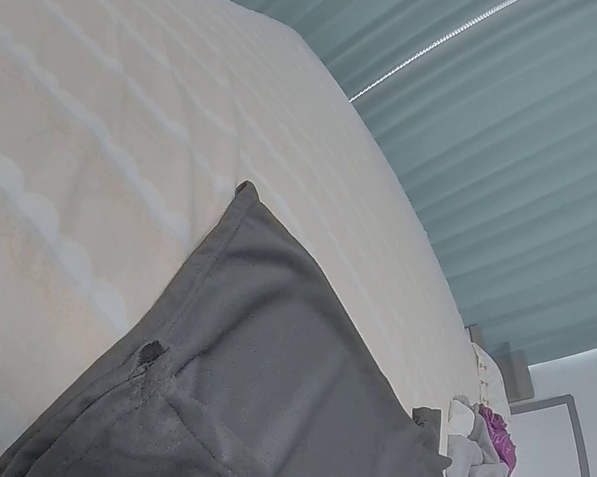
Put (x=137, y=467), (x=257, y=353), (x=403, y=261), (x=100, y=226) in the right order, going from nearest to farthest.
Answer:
1. (x=137, y=467)
2. (x=100, y=226)
3. (x=257, y=353)
4. (x=403, y=261)

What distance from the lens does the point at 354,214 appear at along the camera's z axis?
0.576 meters

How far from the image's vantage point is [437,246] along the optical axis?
1.658 metres

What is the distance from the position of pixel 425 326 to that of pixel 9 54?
0.802 m

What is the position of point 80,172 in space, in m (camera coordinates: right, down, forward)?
(-0.119, -0.045, 0.164)

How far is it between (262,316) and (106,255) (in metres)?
0.126

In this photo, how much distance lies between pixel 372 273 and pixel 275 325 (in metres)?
0.305

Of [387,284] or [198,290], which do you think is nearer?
[198,290]

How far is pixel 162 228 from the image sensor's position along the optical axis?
7.84 inches

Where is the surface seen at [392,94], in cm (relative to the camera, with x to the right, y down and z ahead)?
(42.4, -61.8, 148.2)

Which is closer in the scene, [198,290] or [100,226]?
[100,226]

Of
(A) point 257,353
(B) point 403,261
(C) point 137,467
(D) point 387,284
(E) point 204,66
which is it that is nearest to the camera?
(C) point 137,467

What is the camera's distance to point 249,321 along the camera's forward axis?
0.737 feet

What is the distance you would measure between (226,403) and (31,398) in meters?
0.113

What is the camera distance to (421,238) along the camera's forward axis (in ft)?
3.995

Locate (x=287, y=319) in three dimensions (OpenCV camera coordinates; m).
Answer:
(-0.007, 0.065, 0.269)

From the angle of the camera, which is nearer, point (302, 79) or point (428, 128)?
point (302, 79)

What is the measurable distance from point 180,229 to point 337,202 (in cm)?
34.6

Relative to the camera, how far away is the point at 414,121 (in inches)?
59.01

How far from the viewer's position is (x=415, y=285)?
2.586 ft

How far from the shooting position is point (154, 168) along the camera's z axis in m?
0.218

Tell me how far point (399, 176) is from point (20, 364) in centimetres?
164.6

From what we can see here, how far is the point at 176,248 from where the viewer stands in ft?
0.659
